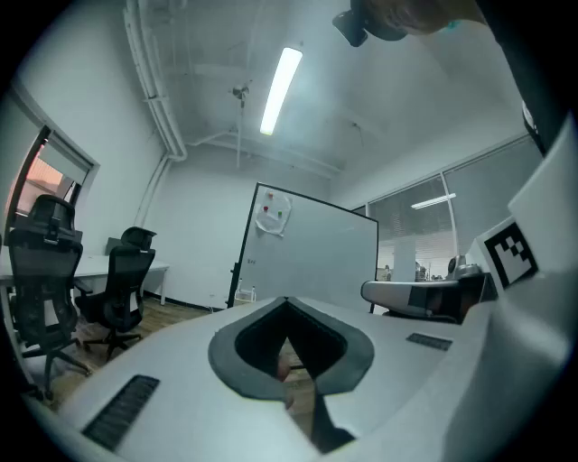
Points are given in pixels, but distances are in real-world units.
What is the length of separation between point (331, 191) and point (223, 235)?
2.722 meters

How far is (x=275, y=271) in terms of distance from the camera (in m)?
0.879

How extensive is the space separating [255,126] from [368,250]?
2.864 metres

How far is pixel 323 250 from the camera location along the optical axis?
1.008 metres

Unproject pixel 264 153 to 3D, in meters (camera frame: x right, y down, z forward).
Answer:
(-0.532, -1.744, 2.772)

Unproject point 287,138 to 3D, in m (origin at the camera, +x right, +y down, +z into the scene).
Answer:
(-0.009, -1.962, 2.529)

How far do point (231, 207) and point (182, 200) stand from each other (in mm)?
997

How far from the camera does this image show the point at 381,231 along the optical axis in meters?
1.961

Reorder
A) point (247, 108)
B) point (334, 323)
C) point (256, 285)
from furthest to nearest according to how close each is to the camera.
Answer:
point (247, 108) → point (256, 285) → point (334, 323)

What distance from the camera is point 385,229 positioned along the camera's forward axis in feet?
6.251

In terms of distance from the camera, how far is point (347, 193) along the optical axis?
109.30 inches

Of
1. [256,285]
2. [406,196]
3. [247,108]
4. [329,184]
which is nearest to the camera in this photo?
[256,285]

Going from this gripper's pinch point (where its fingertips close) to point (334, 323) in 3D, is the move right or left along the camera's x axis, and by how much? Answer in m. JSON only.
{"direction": "right", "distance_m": 0.018}

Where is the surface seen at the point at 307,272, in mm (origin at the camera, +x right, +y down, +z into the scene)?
(138, 287, 942)

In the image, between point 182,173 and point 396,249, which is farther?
point 182,173

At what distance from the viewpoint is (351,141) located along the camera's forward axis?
7.743 feet

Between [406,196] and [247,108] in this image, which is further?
[247,108]

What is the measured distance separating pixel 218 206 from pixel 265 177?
1.192 m

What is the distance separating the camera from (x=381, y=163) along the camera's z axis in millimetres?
2010

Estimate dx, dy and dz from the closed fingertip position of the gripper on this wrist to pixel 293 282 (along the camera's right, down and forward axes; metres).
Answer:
(0.026, 0.296, 0.789)

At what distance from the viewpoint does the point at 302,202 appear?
3.327 ft

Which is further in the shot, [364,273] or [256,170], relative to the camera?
[256,170]

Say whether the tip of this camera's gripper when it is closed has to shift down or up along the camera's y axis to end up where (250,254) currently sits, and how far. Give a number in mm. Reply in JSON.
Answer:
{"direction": "down", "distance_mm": 94}

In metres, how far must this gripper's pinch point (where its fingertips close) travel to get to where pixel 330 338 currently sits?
0.052

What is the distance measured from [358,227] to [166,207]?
3.175 meters

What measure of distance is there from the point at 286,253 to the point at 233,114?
2826 millimetres

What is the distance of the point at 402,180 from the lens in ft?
5.368
